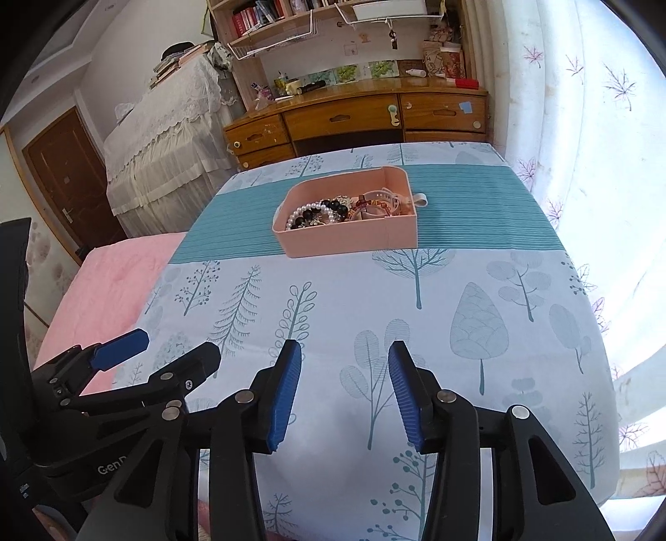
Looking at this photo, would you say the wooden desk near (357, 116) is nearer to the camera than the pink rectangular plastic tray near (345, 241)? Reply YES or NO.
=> NO
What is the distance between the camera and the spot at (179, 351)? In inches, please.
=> 10.6 in
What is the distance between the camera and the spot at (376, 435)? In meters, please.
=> 0.190 m
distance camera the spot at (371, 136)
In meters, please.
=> 1.050 m
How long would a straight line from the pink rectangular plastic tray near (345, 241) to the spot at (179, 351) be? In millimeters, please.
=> 253 mm
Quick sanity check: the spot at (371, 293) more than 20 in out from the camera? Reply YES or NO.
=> NO
